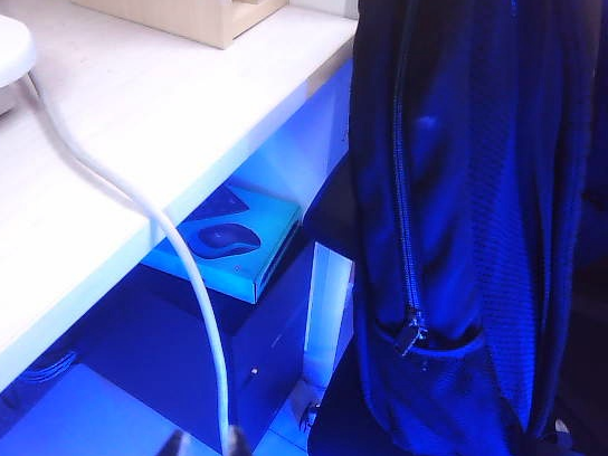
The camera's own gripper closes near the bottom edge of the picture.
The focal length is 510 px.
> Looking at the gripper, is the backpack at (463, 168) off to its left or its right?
Right.
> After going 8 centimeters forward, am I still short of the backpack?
Yes.
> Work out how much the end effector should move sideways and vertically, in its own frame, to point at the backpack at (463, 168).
11.9 centimeters right; 2.2 centimeters down.
